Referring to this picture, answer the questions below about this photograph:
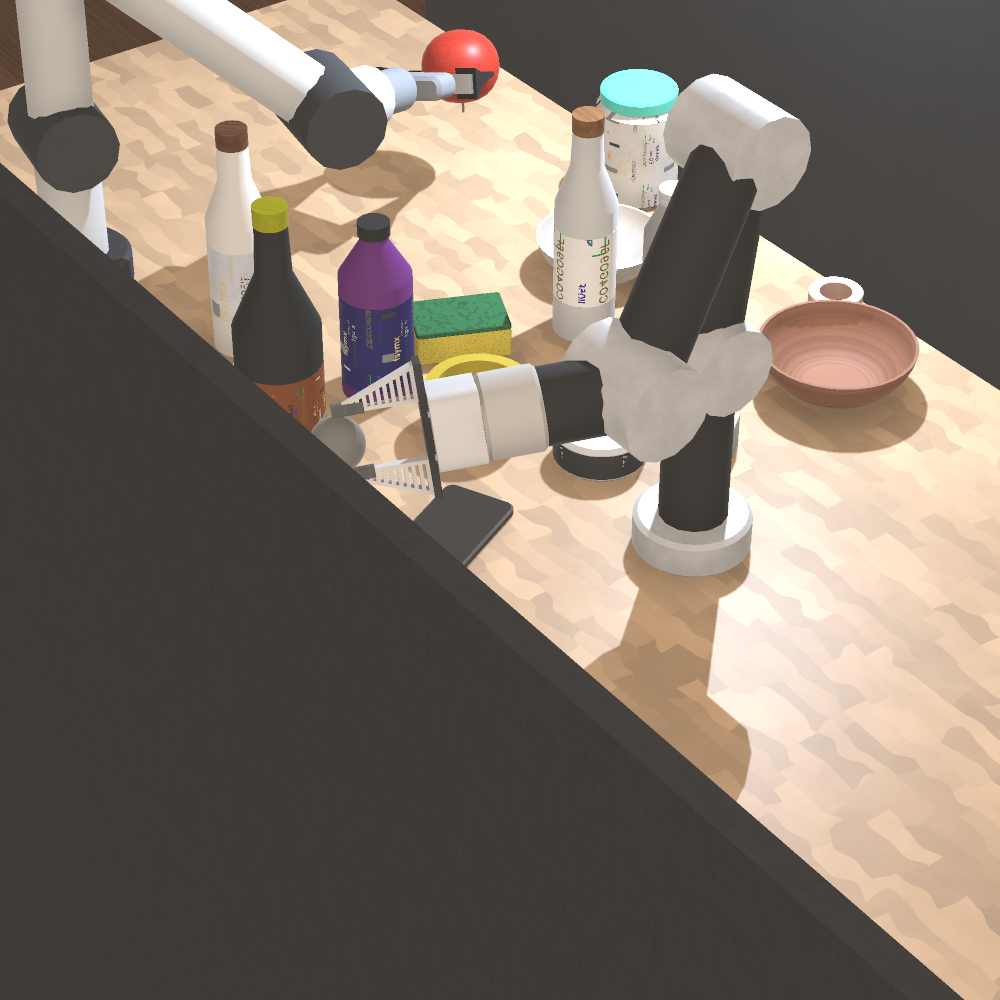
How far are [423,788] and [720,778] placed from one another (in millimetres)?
541

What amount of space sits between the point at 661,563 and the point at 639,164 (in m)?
0.594

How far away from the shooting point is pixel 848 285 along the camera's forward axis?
2534 mm

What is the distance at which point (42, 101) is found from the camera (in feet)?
7.945

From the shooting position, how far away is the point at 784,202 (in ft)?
9.054

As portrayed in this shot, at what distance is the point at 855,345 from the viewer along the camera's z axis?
245.9 cm

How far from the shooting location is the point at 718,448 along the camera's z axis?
2.150 meters

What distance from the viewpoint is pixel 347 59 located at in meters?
2.946

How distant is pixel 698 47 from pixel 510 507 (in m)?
0.742

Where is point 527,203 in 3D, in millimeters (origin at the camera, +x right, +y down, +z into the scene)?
(29, -308, 2694)

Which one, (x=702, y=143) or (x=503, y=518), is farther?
(x=503, y=518)

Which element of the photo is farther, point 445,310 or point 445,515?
point 445,310

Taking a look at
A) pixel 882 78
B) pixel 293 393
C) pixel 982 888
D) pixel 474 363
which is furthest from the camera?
pixel 882 78

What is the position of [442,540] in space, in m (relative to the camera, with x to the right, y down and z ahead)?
(-0.049, 0.035, 2.230)

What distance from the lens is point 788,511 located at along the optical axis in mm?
2277

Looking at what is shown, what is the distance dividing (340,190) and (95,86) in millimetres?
363

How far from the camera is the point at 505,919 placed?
148.6cm
